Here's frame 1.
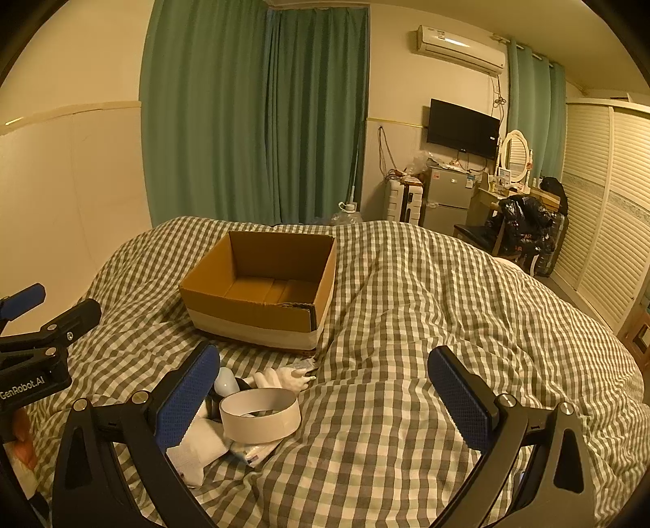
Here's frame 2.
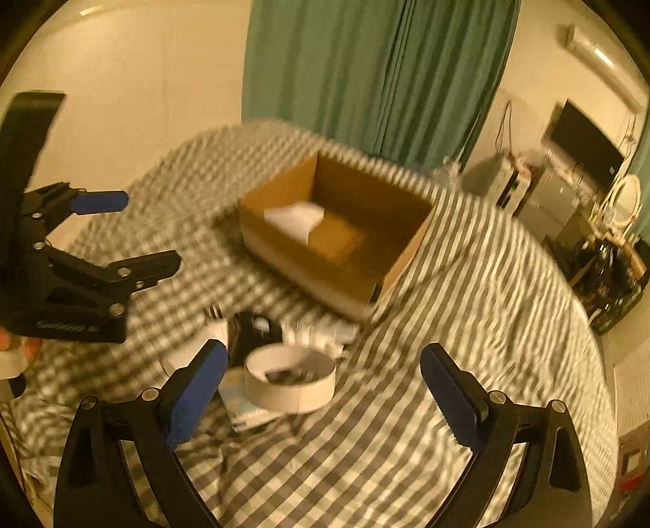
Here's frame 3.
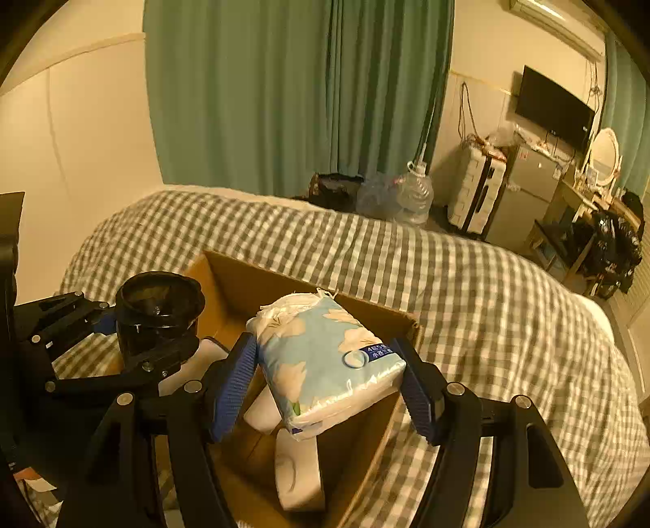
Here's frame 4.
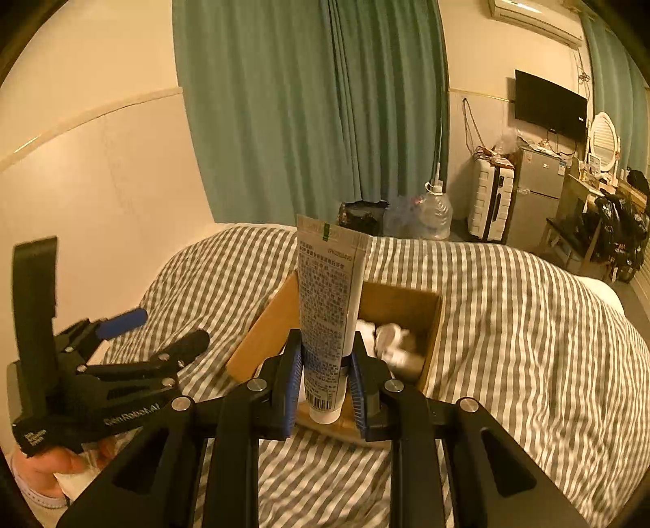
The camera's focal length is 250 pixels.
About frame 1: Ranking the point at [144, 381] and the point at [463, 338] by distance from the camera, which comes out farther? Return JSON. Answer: {"result": "point at [463, 338]"}
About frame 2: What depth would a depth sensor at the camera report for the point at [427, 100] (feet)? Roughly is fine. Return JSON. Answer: {"result_ft": 5}
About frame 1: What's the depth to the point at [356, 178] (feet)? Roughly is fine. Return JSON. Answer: {"result_ft": 7}
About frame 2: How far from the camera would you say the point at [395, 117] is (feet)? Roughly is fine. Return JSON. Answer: {"result_ft": 6}
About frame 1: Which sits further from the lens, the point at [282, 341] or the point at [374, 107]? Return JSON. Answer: {"result": "point at [374, 107]"}
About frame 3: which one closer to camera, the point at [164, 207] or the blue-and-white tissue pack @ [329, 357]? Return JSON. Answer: {"result": "blue-and-white tissue pack @ [329, 357]"}
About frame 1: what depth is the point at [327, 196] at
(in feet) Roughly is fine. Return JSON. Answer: {"result_ft": 8}
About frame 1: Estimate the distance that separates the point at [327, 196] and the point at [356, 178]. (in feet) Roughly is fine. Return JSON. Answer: {"result_ft": 1}
